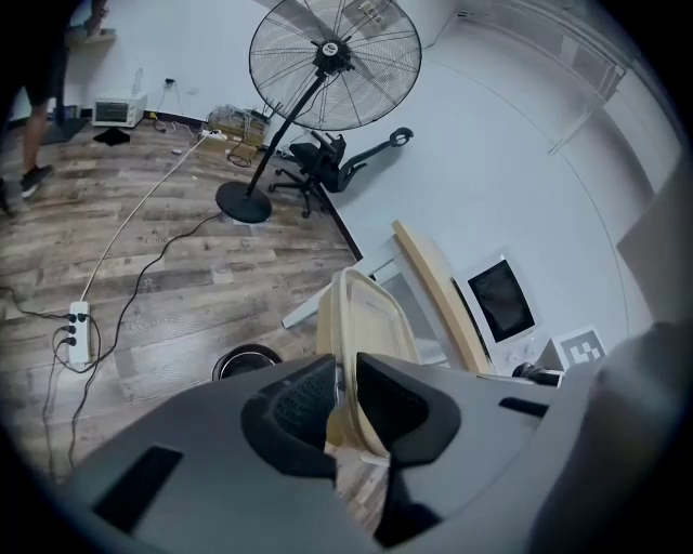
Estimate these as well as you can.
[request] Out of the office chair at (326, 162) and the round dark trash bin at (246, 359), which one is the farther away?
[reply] The office chair
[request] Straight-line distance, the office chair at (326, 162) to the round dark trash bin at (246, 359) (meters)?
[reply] 1.600 m
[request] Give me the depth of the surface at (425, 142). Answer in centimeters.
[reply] 129.7 cm
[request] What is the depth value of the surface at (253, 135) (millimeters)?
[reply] 1336 mm
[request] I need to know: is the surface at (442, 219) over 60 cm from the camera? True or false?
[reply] True
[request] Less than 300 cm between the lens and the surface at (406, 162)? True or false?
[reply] True
